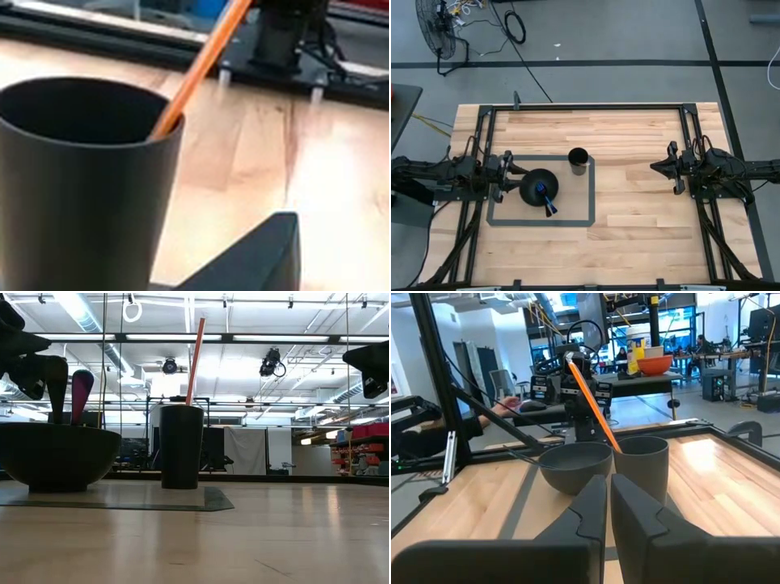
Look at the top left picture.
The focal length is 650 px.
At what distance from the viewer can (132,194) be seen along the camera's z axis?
0.272 metres

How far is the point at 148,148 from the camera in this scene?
26.7 cm

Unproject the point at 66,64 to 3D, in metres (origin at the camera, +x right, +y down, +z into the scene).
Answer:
(-0.132, -0.088, 0.744)

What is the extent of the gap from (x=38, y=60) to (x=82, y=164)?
50.3 cm

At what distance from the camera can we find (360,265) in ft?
1.450

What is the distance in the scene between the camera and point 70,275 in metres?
0.287

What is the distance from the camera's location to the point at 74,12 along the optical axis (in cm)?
91.4

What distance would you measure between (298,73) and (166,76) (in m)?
0.152

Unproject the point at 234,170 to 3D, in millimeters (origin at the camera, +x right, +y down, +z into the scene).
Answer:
(36, 21, 557)

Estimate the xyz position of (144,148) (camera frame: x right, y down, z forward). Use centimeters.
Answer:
(-1.8, 0.1, 26.6)

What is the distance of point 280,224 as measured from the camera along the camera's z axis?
0.328 feet

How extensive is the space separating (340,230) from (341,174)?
0.101 m

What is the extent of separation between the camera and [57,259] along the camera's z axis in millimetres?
282

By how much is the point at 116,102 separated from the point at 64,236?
0.078 meters

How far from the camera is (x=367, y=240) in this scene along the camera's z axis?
475mm

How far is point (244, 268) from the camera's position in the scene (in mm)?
83
